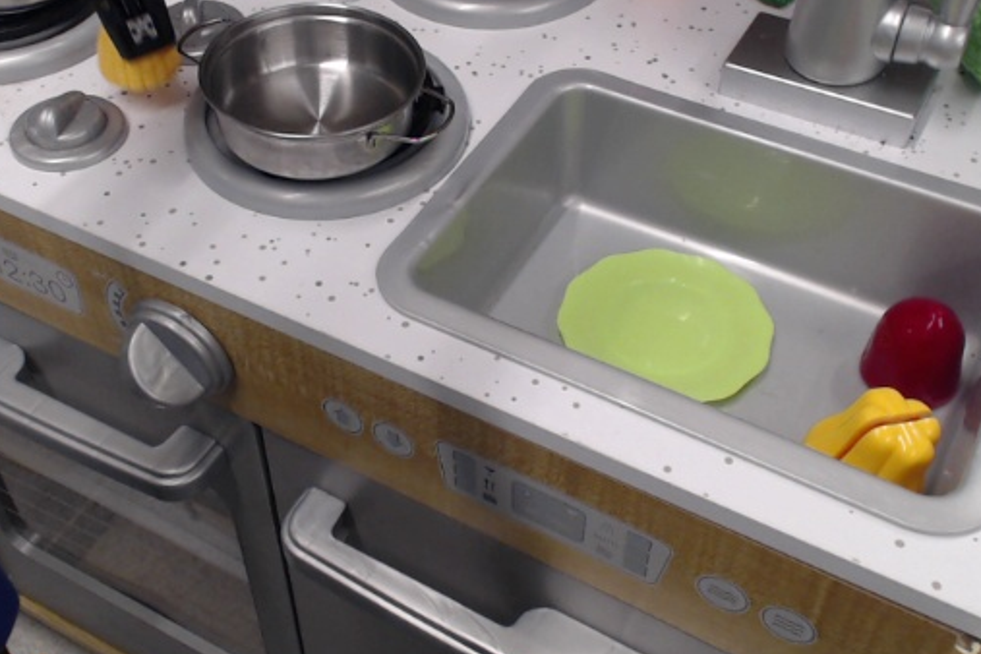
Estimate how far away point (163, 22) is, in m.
0.519
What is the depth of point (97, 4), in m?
0.496
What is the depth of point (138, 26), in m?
0.490
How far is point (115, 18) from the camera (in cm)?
50.5
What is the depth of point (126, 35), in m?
0.525
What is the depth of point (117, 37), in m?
0.513
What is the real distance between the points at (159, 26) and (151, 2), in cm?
2.3
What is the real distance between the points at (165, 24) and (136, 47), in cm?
2.2
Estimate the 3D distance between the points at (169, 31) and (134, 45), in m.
0.018
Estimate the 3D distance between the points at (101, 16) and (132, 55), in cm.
3.5
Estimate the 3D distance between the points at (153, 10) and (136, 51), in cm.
3.0
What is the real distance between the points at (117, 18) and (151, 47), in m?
0.032
